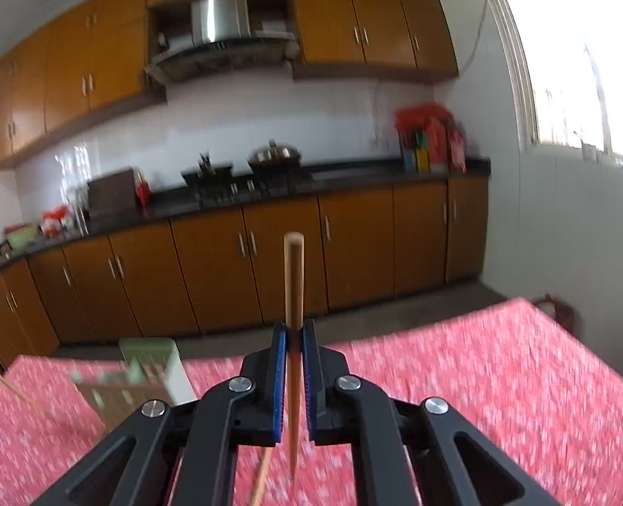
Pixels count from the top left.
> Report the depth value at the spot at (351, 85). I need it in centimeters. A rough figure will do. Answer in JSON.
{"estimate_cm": 181}
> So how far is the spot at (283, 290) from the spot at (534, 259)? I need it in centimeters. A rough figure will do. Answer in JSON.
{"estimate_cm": 155}
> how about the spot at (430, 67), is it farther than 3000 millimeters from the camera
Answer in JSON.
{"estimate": false}
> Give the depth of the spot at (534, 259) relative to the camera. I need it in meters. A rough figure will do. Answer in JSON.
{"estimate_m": 1.32}
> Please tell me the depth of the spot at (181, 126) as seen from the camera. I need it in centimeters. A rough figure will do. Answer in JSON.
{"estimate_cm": 168}
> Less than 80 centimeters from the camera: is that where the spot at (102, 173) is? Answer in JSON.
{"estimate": false}
